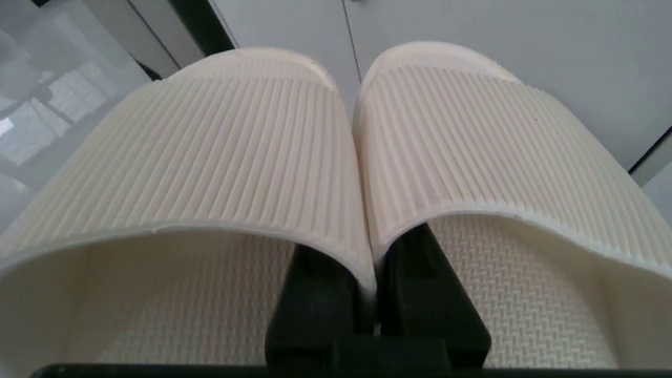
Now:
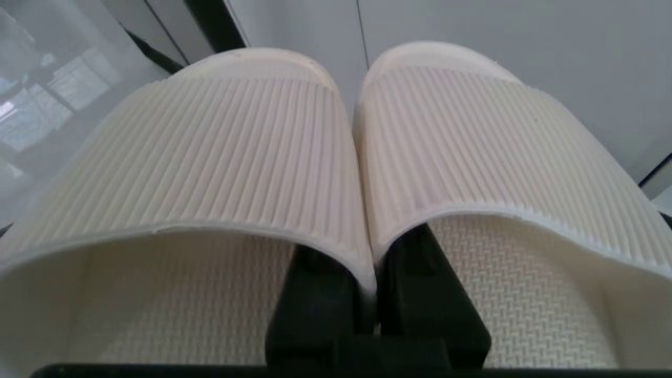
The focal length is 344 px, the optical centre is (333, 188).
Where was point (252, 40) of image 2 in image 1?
hidden
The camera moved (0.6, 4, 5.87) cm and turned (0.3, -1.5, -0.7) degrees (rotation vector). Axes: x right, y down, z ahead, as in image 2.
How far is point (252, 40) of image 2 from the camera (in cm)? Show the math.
Match in image 1: hidden, so can't triangulate
Depth by eye ≈ 51.8 cm
